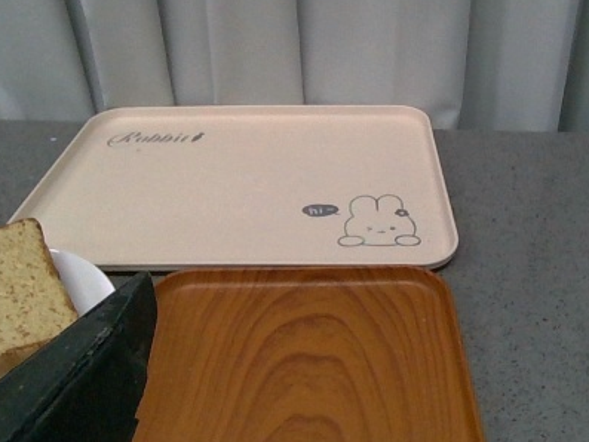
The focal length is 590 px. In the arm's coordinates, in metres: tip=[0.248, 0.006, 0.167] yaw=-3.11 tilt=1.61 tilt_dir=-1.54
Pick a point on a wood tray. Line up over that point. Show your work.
Wood tray: pixel (303, 383)
Spot straight below the gripper: below the image
Error right in the image ≈ -0.039 m
Error up in the image ≈ 0.182 m
Image right, in the arm's axes = (cos(yaw), sin(yaw)) = (cos(-3.11), sin(-3.11)) = (-1.000, -0.032)
Image up, in the arm's axes = (-sin(yaw), cos(yaw)) = (0.032, -1.000)
Move = error right × image right + error up × image up = -0.039 × (-1.000, -0.032) + 0.182 × (0.032, -1.000) = (0.045, -0.181) m
Goal = tip + move = (0.248, 0.006) + (0.045, -0.181) = (0.293, -0.175) m
Distance to move = √(0.045² + (-0.181)²) = 0.187 m
Lined up before the move (within 0.02 m)? 0.187 ≥ 0.02, so no
